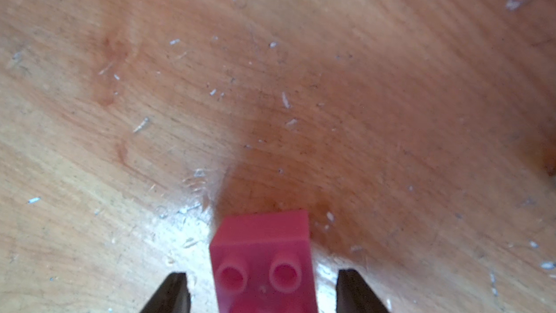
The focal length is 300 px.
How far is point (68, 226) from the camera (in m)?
0.123
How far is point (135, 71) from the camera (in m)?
0.110
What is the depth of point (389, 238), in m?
0.105
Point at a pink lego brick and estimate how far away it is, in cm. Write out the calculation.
Pixel: (265, 282)
Edges: (215, 286), (314, 275)
Apparent size = √((314 − 215)² + (286 − 275)²) = 100 px
Actual size ≈ 2.9 cm
Depth = focal length × actual size / apparent size = 300 × 2.9 / 100 = 8.7 cm
